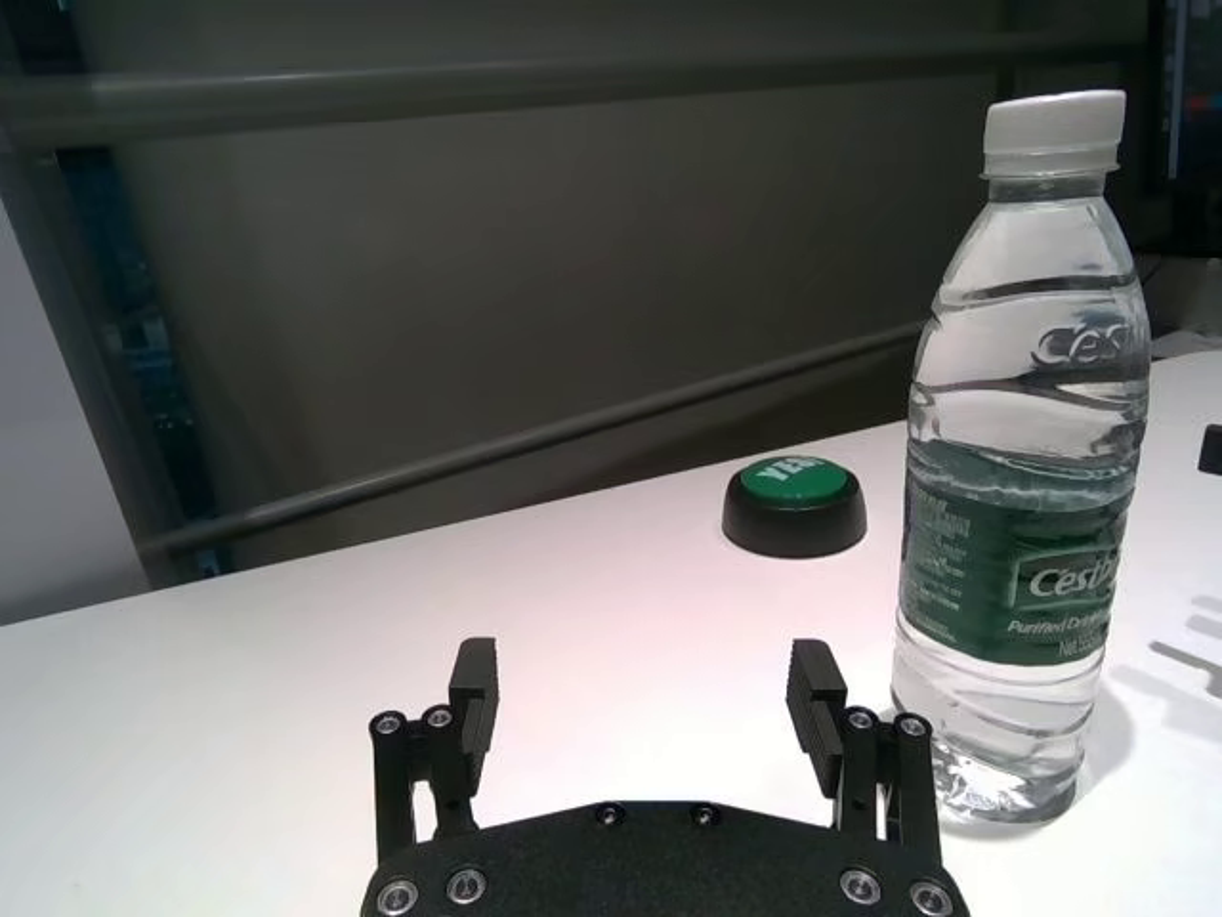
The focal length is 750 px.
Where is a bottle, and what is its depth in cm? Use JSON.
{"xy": [1033, 358], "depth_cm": 20.8}
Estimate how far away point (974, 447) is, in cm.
22.2
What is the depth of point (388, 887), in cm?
9.9
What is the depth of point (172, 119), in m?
0.65
